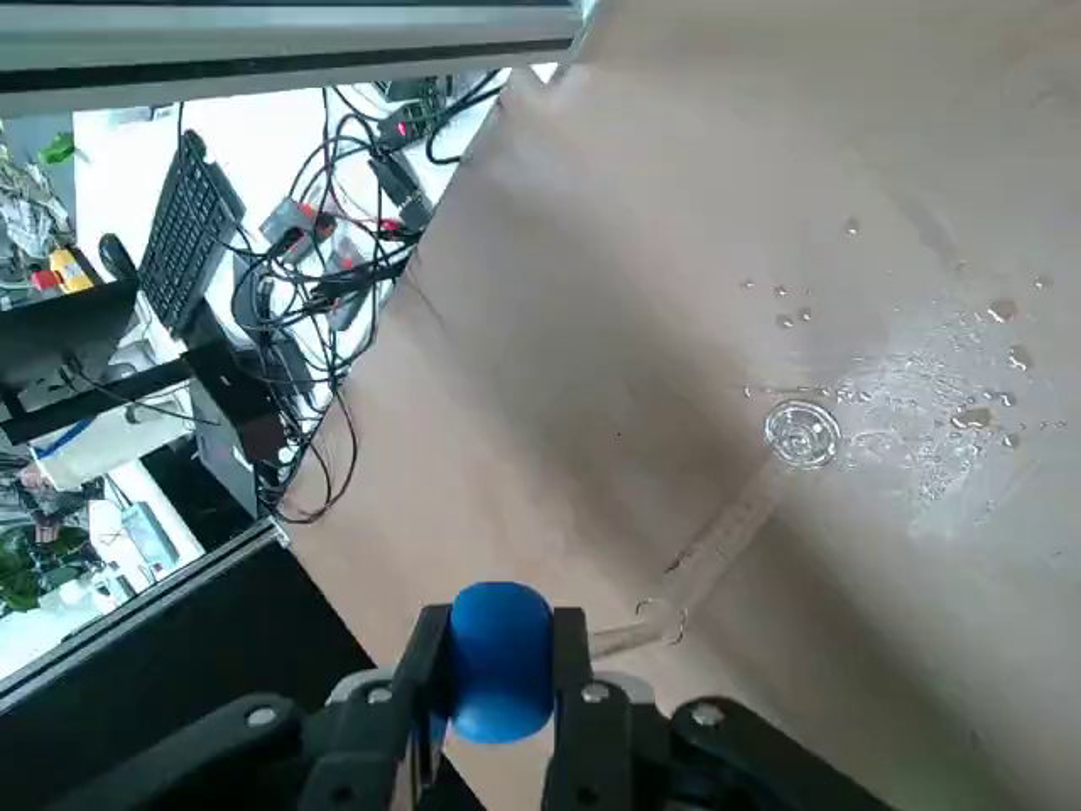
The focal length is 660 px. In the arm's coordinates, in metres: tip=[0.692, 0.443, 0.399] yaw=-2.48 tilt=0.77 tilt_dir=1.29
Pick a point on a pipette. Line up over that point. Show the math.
Pipette: pixel (502, 691)
Going straight down, the gripper lands at: (904, 246)
Gap right in the picture ≈ 0.015 m, after correcting for the viewing angle (in raw pixels, the point is left of the landing spot)
Gap up in the picture ≈ 0.013 m, after correcting for the viewing angle (in raw pixels, the point is below the landing spot)
Picture right, in the arm's axes = (cos(yaw), sin(yaw)) = (cos(-2.48), sin(-2.48)) = (-0.789, -0.614)
Picture up, in the arm's axes = (-sin(yaw), cos(yaw)) = (0.614, -0.789)
Move = gap right · picture right + gap up · picture up = 0.015 · (-0.789, -0.614) + 0.013 · (0.614, -0.789) = (-0.004, -0.019) m
New position = tip + move = (0.692, 0.443) + (-0.004, -0.019) = (0.688, 0.424) m
Distance to move = √((-0.004)² + (-0.019)²) = 0.019 m
Lined up already (within 0.02 m)? 0.019 < 0.02, so yes
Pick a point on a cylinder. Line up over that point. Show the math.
Cylinder: pixel (801, 435)
Going straight down, the gripper lands at: (904, 246)
Gap right in the picture ≈ -0.037 m
Gap up in the picture ≈ -0.163 m
Picture right, in the arm's axes = (cos(yaw), sin(yaw)) = (cos(-2.48), sin(-2.48)) = (-0.789, -0.614)
Picture up, in the arm's axes = (-sin(yaw), cos(yaw)) = (0.614, -0.789)
Move = gap right · picture right + gap up · picture up = -0.037 · (-0.789, -0.614) + (-0.163) · (0.614, -0.789) = (-0.071, 0.151) m
New position = tip + move = (0.692, 0.443) + (-0.071, 0.151) = (0.621, 0.594) m
Distance to move = √((-0.071)² + 0.151²) = 0.167 m
Lined up already (within 0.02 m)? 0.167 ≥ 0.02, so no
